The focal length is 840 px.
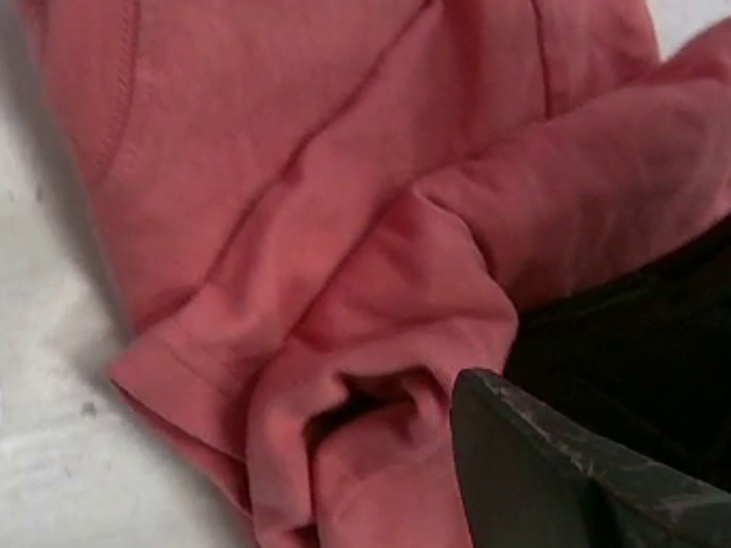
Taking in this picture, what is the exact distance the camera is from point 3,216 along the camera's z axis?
0.613 feet

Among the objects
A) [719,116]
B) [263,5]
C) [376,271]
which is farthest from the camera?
[719,116]

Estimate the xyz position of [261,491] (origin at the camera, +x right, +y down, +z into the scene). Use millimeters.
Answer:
(-27, 56, 213)

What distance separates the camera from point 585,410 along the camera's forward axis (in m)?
0.254

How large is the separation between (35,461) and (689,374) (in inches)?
6.63

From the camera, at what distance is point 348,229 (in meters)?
0.233

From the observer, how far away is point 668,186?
0.255m

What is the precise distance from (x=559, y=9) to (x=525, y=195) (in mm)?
63

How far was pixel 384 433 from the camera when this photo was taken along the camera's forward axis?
0.217 m

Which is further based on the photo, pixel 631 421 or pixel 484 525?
pixel 631 421

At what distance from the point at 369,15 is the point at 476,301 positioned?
0.081 meters

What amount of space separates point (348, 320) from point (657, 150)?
10.2 centimetres

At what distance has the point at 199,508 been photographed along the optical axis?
0.750ft

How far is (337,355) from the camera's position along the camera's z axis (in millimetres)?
213

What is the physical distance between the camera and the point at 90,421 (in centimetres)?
20.5

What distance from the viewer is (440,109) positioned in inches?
9.82

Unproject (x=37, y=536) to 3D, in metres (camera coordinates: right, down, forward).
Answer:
(-0.082, 0.066, 0.199)

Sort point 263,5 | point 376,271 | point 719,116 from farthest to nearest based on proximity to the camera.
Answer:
1. point 719,116
2. point 376,271
3. point 263,5

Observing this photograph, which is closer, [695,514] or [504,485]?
[695,514]

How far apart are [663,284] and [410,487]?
0.087 meters

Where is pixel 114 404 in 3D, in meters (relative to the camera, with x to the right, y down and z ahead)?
(-0.065, 0.034, 0.209)

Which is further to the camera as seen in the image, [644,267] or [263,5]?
[644,267]
